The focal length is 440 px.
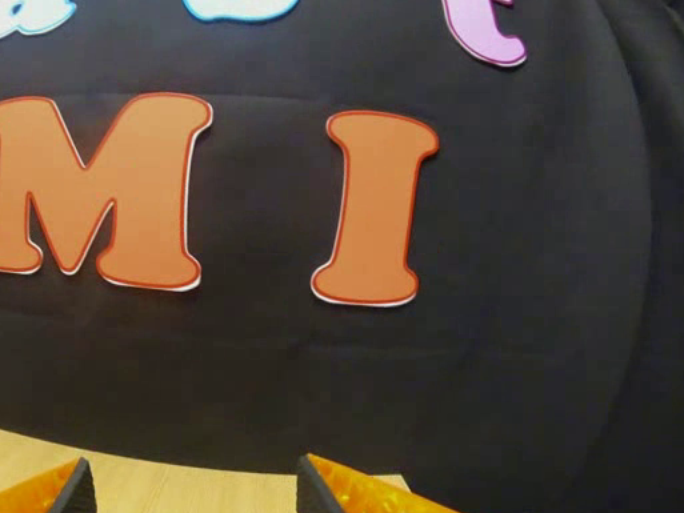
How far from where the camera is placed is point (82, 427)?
56.4cm

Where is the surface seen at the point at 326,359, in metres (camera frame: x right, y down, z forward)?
(-0.018, 0.165, 0.603)

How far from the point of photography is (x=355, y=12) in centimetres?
53.2

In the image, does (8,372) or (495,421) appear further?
(495,421)

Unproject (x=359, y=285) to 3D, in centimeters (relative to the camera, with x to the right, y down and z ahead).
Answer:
(2.5, 4.5, 58.9)

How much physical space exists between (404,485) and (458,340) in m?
0.305

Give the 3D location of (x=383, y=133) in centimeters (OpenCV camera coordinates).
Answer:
(6.5, -18.3, 55.7)

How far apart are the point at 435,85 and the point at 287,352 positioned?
0.479 metres

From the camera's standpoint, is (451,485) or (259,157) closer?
(259,157)

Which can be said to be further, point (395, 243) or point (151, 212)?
point (395, 243)

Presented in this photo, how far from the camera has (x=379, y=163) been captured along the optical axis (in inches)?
22.16

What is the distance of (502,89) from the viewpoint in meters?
0.584

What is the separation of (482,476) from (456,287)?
1.405 feet

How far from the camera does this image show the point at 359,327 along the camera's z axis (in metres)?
0.601

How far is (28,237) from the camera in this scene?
1.612ft

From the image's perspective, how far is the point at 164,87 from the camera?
0.495 meters

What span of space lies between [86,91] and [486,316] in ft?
2.258

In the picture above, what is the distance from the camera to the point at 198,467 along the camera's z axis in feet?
2.001

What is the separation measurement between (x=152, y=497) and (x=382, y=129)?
0.676 metres

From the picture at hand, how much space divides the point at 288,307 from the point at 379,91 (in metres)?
0.358

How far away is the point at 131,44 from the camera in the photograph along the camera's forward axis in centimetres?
47.8
